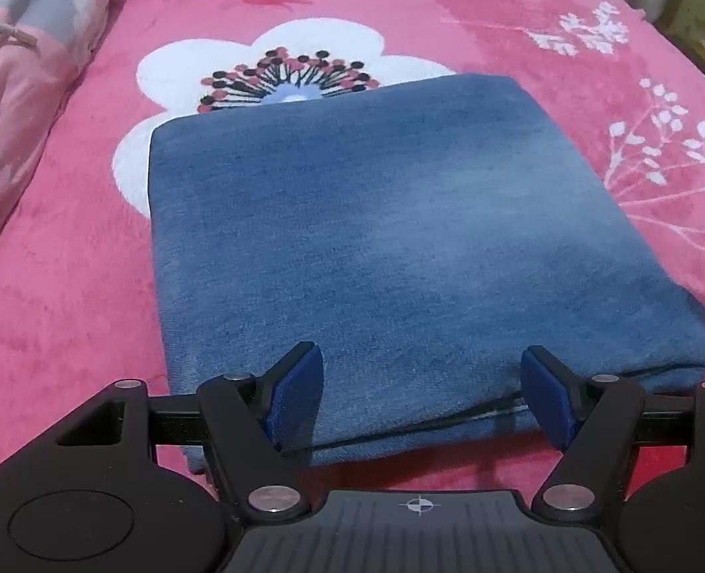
Judge whether the spot at x=352, y=471 lies more than 8 cm away from the camera.
A) No
B) Yes
B
Judge whether the spot at x=42, y=365 lies more than 30 cm away from the camera.
A) No
B) Yes
A
Judge whether the spot at x=675, y=4 lies more than 80 cm away from the camera.
A) No
B) Yes
B
Judge whether the spot at x=337, y=408 lies more than 7 cm away from the camera.
A) Yes
B) No
A
Judge whether the spot at x=467, y=149 lies more than 15 cm away from the camera.
A) No
B) Yes
B
Judge whether the spot at x=76, y=219 lies more than 10 cm away from the camera.
A) Yes
B) No
A
How far is the spot at x=495, y=153 from where the picture was taken?
A) 14.9 cm
B) 8.8 cm
C) 25.1 cm
C
how far apart the spot at x=352, y=471 and the spot at x=467, y=149
A) 32.8 cm
B) 16.8 cm
C) 63.9 cm
D) 124.6 cm
B
